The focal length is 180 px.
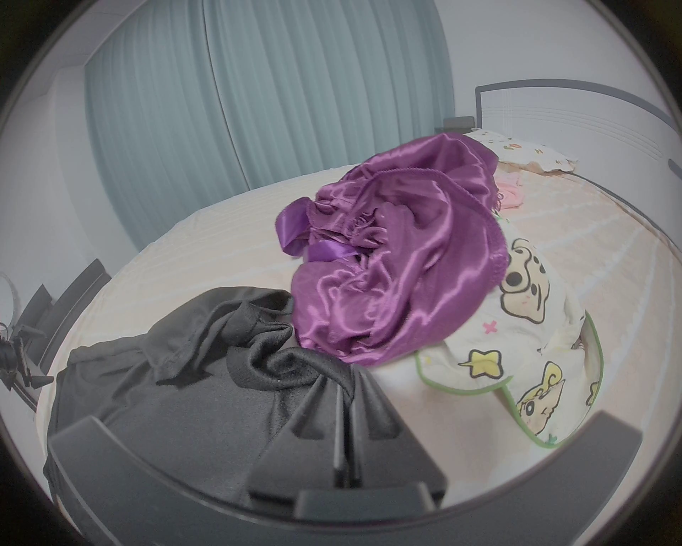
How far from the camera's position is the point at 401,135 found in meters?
1.154

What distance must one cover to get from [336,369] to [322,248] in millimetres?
107

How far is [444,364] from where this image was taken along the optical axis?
0.282 feet

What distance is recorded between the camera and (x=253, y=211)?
0.499 m

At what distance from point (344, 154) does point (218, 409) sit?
57.68 inches

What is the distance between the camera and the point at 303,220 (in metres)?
0.210

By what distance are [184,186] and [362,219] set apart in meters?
1.798

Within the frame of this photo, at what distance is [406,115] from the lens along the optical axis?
3.480 feet

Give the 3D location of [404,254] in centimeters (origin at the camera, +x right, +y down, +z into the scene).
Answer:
(3.3, -1.0, 9.2)

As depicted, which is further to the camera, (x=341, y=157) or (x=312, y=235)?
(x=341, y=157)

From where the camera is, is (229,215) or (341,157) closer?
(229,215)

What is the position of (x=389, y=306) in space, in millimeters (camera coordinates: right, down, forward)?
(24, 16, 90)

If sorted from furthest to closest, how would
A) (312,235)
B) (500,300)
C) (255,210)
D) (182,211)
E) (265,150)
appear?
(182,211) > (265,150) > (255,210) > (312,235) > (500,300)

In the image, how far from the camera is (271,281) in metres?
0.201

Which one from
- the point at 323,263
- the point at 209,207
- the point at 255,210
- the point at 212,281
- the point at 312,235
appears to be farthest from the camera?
the point at 209,207

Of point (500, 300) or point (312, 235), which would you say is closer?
point (500, 300)

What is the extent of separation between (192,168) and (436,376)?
1825 mm

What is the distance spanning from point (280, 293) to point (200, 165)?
1.655 meters

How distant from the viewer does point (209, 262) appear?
0.929 ft

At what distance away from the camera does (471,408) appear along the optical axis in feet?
0.245

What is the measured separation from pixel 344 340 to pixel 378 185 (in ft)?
0.402

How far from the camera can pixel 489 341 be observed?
0.073 metres

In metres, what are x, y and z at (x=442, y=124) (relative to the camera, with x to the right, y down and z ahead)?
(0.823, -1.201, 1.107)
